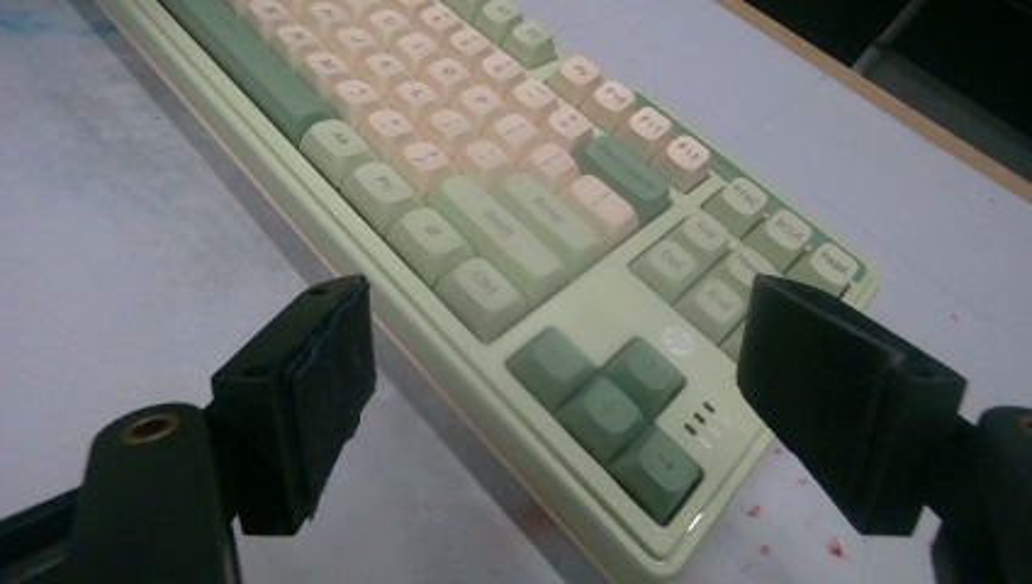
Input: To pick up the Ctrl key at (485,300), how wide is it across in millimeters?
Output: Best guess: 22 millimetres.
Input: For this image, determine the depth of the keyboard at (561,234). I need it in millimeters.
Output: That's 168 millimetres.
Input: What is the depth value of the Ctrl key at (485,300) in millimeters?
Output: Close to 148 millimetres.
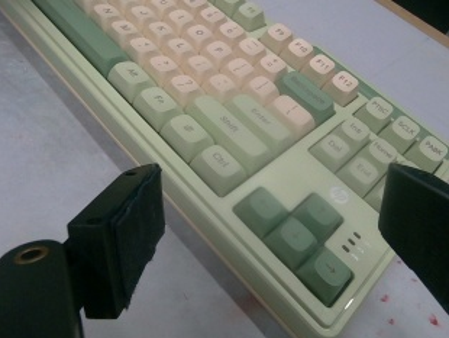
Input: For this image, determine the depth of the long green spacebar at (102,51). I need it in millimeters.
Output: That's 171 millimetres.
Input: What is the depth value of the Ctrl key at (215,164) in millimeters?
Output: Close to 146 millimetres.
